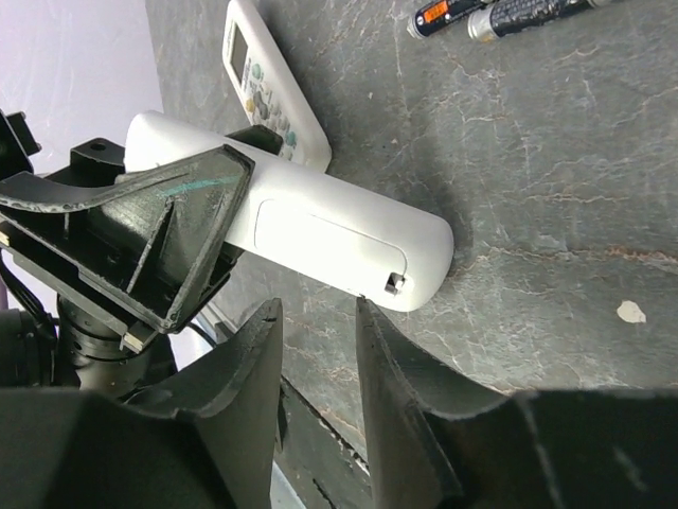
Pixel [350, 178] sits two hundred thirty-eight millimetres from the camera.
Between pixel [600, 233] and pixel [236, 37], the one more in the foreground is pixel [600, 233].
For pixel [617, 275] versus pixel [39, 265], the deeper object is pixel [39, 265].
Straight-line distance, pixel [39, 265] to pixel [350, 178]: one hundred fifty-one millimetres.
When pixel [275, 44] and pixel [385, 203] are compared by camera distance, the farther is pixel [275, 44].
